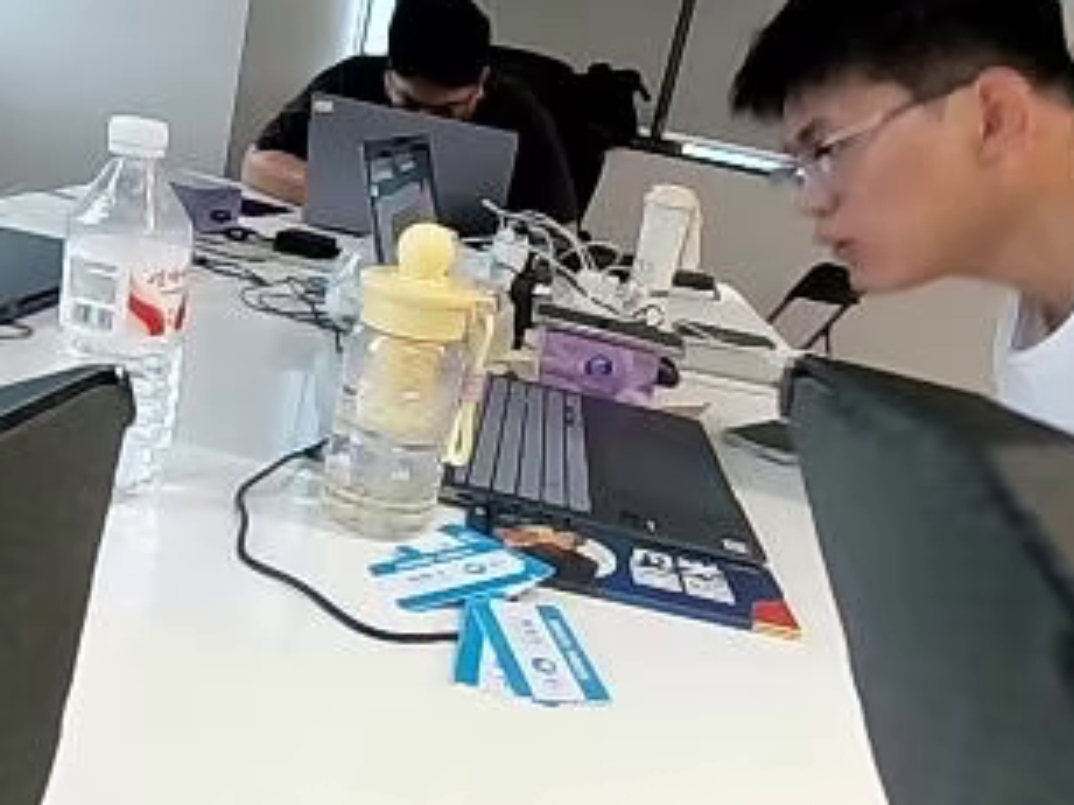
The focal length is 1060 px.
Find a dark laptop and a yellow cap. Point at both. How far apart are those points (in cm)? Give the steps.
Dark laptop: at (603, 470), depth ≈ 84.3 cm
Yellow cap: at (411, 299), depth ≈ 63.8 cm
Offset across the image ≈ 19.3 cm
Depth offset = 84.3 - 63.8 = 20.5 cm
Total distance = √(offset across the image² + depth offset²) = √(19.3² + 20.5²) = 28.2 cm
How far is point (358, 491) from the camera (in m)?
0.655
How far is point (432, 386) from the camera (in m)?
0.651
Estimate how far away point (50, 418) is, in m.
0.086
